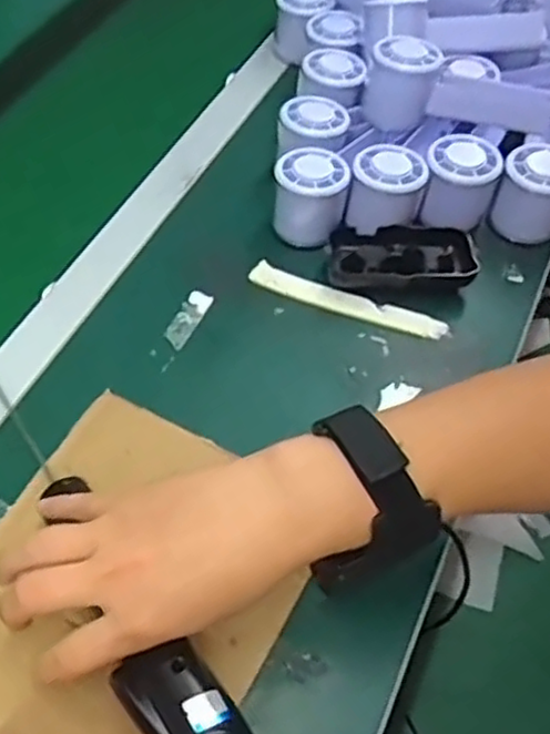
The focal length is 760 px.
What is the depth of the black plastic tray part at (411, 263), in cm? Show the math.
Endpoints: (326, 262), (479, 263)
Actual size ≈ 11.7 cm
Size in the image = sqrt((479 - 326)^2 + (263 - 262)^2) = 153 px
Distance = focal length * actual size / size in the image = 760 * 11.7 / 153 = 58.1 cm
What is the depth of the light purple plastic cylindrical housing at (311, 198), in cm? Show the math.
Endpoints: (310, 147), (310, 248)
Actual size ≈ 8.0 cm
Size in the image = 248 - 147 = 101 px
Distance = focal length * actual size / size in the image = 760 * 8.0 / 101 = 60.2 cm
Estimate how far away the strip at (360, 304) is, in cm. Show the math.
Endpoints: (251, 269), (446, 335)
Actual size ≈ 15.8 cm
Size in the image = sqrt((446 - 251)^2 + (335 - 269)^2) = 206 px
Distance = focal length * actual size / size in the image = 760 * 15.8 / 206 = 58.3 cm
